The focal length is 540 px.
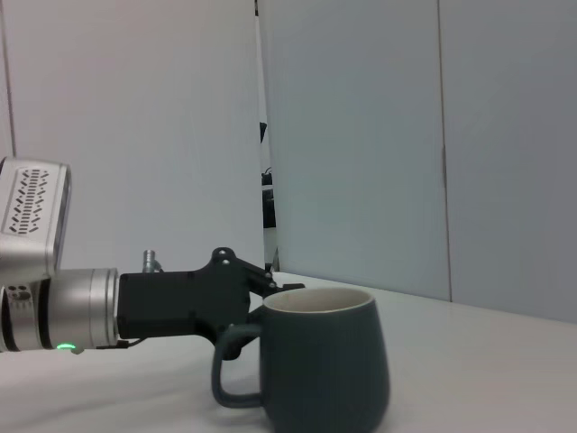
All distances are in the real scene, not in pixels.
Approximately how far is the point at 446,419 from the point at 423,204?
390 mm

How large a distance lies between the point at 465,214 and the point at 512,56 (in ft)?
0.63

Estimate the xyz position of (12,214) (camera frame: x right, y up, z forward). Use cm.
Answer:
(-18.0, 0.2, 35.1)

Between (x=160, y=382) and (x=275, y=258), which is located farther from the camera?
(x=275, y=258)

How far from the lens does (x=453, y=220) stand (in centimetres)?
69.9

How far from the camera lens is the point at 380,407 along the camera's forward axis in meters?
0.37

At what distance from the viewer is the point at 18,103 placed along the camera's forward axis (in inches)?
29.47

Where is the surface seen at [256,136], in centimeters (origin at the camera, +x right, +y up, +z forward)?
(-6.9, 14.7, 98.7)

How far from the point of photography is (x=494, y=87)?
634 mm

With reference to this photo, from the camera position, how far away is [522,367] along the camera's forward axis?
1.565ft

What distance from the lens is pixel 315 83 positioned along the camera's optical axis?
34.99 inches

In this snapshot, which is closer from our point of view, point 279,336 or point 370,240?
point 279,336

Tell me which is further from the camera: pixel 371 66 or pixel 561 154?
pixel 371 66

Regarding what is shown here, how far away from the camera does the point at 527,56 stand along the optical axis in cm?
59.9

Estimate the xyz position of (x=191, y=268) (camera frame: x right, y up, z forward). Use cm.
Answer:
(-17.5, -8.6, 92.9)

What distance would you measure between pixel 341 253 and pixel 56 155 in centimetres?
45.0

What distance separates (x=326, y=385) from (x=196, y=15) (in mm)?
725

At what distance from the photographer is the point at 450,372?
47.3cm

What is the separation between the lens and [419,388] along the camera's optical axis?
439 mm

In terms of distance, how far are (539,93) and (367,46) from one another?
0.27 metres

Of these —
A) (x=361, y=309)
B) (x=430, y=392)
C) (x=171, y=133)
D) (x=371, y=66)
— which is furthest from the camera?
(x=171, y=133)

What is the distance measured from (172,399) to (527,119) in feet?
1.53

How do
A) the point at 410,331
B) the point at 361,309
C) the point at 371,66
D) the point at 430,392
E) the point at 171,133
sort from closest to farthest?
1. the point at 361,309
2. the point at 430,392
3. the point at 410,331
4. the point at 371,66
5. the point at 171,133
